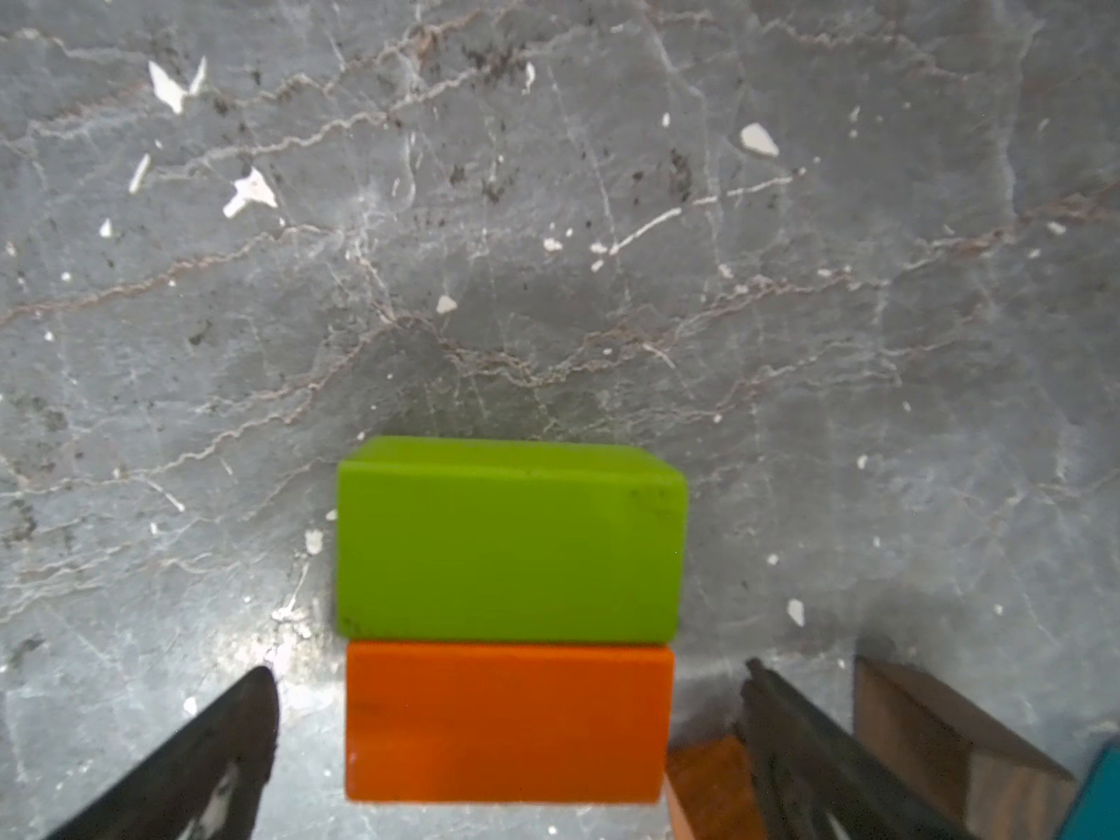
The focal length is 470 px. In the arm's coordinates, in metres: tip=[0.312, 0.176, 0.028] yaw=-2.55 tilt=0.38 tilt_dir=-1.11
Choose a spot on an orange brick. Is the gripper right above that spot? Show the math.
Orange brick: pixel (507, 719)
Going straight down, the gripper lands at: (523, 689)
Gap right in the picture ~ -0.002 m
Gap up in the picture ~ 0.002 m
Picture right, in the arm's axes = (cos(yaw), sin(yaw)) = (cos(-2.55), sin(-2.55)) = (-0.830, -0.558)
Picture up, in the arm's axes = (-sin(yaw), cos(yaw)) = (0.558, -0.830)
Move = gap right * picture right + gap up * picture up = -0.002 * (-0.830, -0.558) + 0.002 * (0.558, -0.830) = (0.003, -0.001) m
Target = tip + move = (0.312, 0.176) + (0.003, -0.001) = (0.315, 0.175) m
Distance to move = sqrt(0.003**2 + (-0.001)**2) = 0.003 m
Lined up (within 0.02 m)? 0.003 < 0.02, so yes
